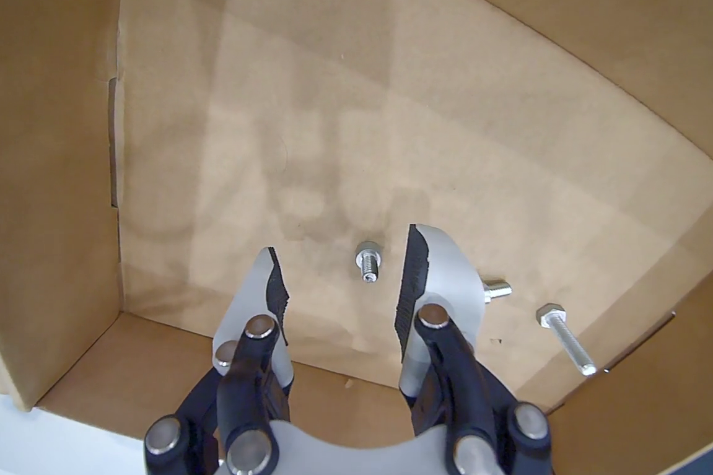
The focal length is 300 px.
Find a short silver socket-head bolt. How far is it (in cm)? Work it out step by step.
Location: (368, 262)
Endpoints: (368, 241), (368, 282)
Span in pixels = 282 - 241 = 41 px
True span ≈ 2.0 cm
Distance = focal length × true span / span in pixels = 300 × 2.0 / 41 = 14.6 cm
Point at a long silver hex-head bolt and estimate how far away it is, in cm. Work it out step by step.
Location: (567, 339)
Endpoints: (542, 306), (597, 370)
Span in pixels = √((597 - 542)² + (370 - 306)²) = 84 px
True span ≈ 4.0 cm
Distance = focal length × true span / span in pixels = 300 × 4.0 / 84 = 14.3 cm
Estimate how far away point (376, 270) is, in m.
0.14
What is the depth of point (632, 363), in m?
0.17
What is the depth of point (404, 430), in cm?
18.2
